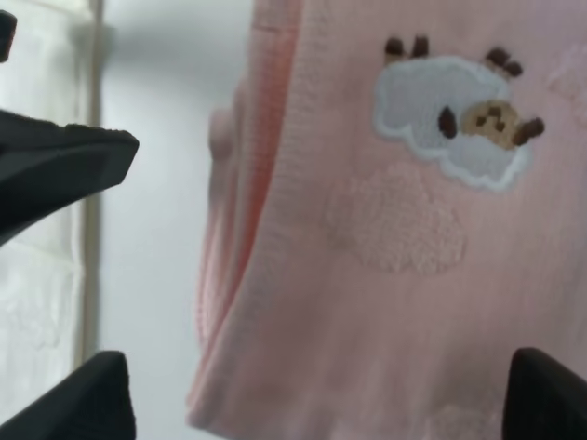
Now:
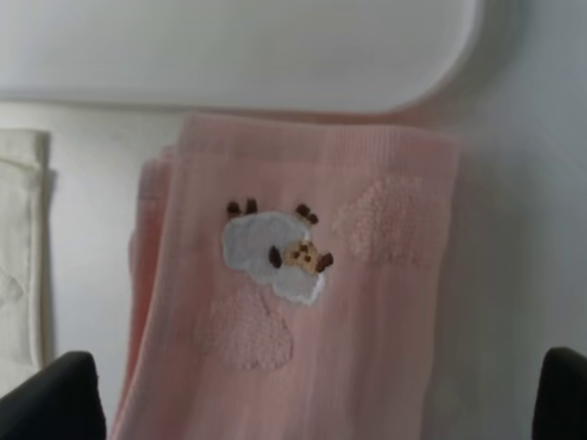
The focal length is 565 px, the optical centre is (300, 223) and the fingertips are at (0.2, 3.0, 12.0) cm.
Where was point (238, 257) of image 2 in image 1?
[395, 118]
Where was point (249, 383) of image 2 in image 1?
[397, 289]
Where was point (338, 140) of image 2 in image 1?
out of view
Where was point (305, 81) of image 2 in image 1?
out of view
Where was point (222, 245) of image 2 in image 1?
[374, 99]
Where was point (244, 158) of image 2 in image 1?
out of view
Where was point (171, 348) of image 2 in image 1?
[296, 234]
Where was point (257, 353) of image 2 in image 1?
[411, 250]
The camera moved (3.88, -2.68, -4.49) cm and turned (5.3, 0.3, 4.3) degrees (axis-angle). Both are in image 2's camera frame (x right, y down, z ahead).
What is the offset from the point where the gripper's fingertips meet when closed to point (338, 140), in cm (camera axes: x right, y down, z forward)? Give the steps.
In image 1: out of view, so can't triangulate
Depth by eye: about 17.6 cm
Right of the camera = (x - centre x) * depth / focal length = (338 - 300) * 17.6 / 565 = 1.2 cm
Down from the camera = (y - centre y) * depth / focal length = (140 - 223) * 17.6 / 565 = -2.6 cm
Offset = (right, down, depth) - fingertips = (1.2, -2.6, 17.6) - (0.2, 3.0, 12.0) = (1.0, -5.6, 5.6) cm
Would closing now pinch that exact spot? no
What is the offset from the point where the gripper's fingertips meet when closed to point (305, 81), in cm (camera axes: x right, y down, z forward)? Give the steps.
In image 1: out of view, so can't triangulate
Depth by eye: about 22.5 cm
Right of the camera = (x - centre x) * depth / focal length = (305 - 300) * 22.5 / 565 = 0.2 cm
Down from the camera = (y - centre y) * depth / focal length = (81 - 223) * 22.5 / 565 = -5.7 cm
Offset = (right, down, depth) - fingertips = (0.2, -5.7, 22.5) - (0.2, 3.0, 12.0) = (0.0, -8.7, 10.5) cm
Would closing now pinch that exact spot? no
